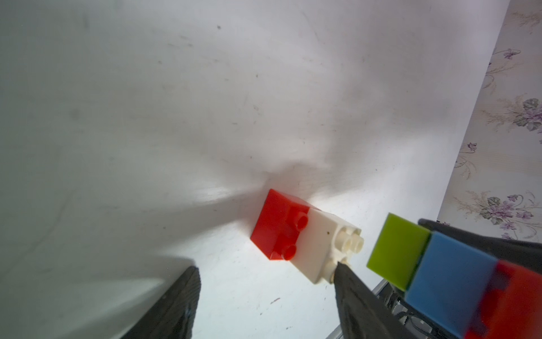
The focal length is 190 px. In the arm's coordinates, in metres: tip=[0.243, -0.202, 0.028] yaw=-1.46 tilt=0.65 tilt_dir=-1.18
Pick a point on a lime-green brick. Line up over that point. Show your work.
Lime-green brick: pixel (403, 238)
Spot straight below the gripper: (246, 248)
Error right in the image ≈ 0.063 m
Error up in the image ≈ 0.012 m
Image right, in the arm's axes = (cos(yaw), sin(yaw)) = (cos(-1.46), sin(-1.46)) = (0.111, -0.994)
Image up, in the arm's axes = (-sin(yaw), cos(yaw)) = (0.994, 0.111)
Move = error right × image right + error up × image up = 0.063 × (0.111, -0.994) + 0.012 × (0.994, 0.111) = (0.019, -0.061) m
New position = tip + move = (0.243, -0.202) + (0.019, -0.061) = (0.262, -0.263) m
Distance to move = √(0.019² + (-0.061)²) = 0.064 m
Lined up before the move (within 0.02 m)? 0.064 ≥ 0.02, so no
